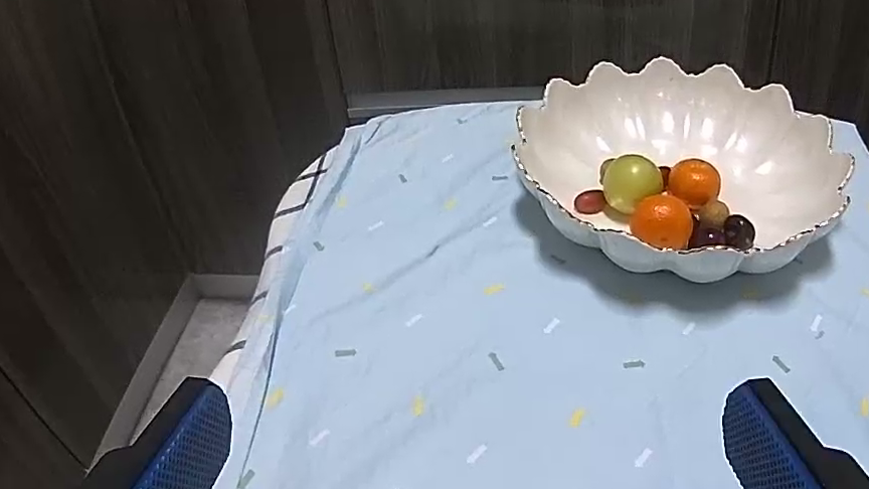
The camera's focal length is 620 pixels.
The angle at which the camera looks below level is 40°.
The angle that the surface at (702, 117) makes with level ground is 46°.
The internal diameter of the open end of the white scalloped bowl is 26.9 centimeters.
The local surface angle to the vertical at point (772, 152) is 41°.
